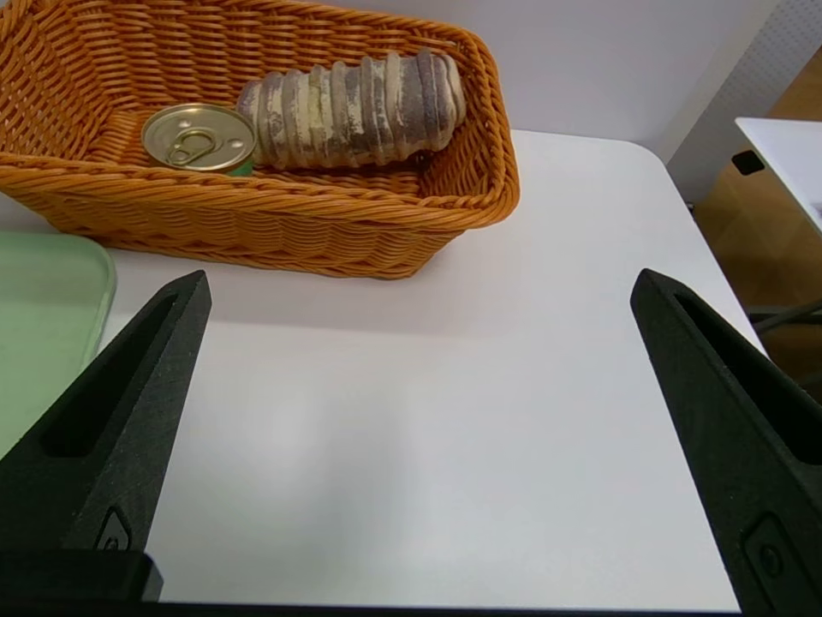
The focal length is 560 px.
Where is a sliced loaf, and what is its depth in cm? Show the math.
Location: (354, 107)
Endpoints: (254, 132), (464, 95)
Size in pixels = √((464 - 254)² + (132 - 95)²) = 213 px
True size ≈ 13.5 cm
Distance = focal length × true size / size in pixels = 560 × 13.5 / 213 = 35.5 cm
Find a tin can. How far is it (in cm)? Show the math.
Location: (198, 137)
Endpoints: (142, 132), (257, 143)
Size in pixels = √((257 - 142)² + (143 - 132)²) = 116 px
True size ≈ 6.9 cm
Distance = focal length × true size / size in pixels = 560 × 6.9 / 116 = 33.3 cm
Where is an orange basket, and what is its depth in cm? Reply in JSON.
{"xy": [229, 214], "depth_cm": 28.8}
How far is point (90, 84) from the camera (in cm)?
38.3
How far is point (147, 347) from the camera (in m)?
0.100
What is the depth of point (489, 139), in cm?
31.6
